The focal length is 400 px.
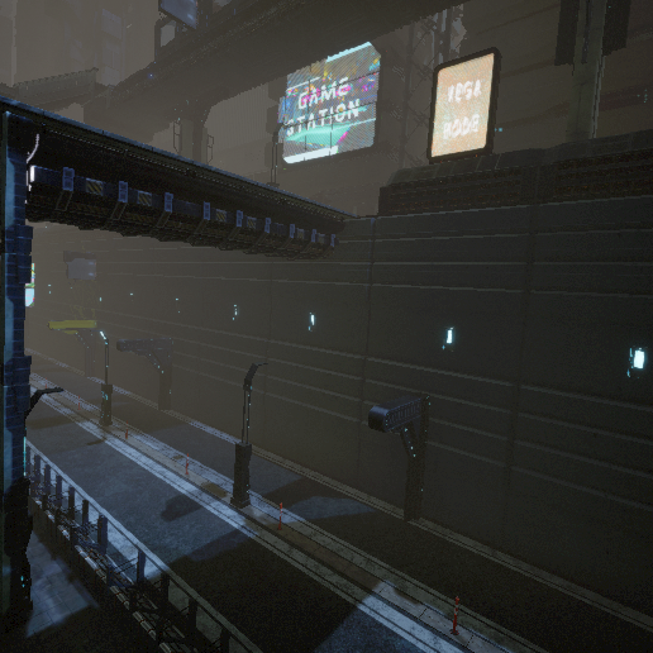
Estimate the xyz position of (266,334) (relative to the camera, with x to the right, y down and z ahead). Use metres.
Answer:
(-3.31, 0.43, 21.60)

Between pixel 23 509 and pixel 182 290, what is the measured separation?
18.4 metres

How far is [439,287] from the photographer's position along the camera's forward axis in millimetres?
15721

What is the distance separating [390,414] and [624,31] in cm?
1623

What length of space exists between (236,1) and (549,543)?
3025 cm

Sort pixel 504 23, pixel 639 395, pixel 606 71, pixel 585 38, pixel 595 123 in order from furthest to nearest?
pixel 504 23 > pixel 606 71 > pixel 595 123 > pixel 585 38 > pixel 639 395

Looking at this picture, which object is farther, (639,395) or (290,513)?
(290,513)

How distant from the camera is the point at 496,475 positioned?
14678 millimetres

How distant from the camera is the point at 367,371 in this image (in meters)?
17.7

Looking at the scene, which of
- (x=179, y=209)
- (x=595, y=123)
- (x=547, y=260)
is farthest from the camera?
(x=595, y=123)

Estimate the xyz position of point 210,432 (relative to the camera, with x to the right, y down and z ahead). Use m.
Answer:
(-6.92, 6.23, 23.55)

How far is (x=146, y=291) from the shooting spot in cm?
2902

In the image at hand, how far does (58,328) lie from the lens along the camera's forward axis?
31.4 meters

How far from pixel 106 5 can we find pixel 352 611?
8504cm

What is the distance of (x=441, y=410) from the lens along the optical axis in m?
15.8

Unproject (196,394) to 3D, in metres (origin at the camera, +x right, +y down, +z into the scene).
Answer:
(-8.42, 4.34, 25.53)

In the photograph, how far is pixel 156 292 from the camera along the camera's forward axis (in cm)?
2819

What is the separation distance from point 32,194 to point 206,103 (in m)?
25.2

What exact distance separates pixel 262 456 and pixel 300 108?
27502 mm

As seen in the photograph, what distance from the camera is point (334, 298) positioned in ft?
61.0

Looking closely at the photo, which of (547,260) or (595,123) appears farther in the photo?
(595,123)

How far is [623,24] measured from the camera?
15.4m

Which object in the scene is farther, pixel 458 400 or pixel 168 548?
pixel 458 400
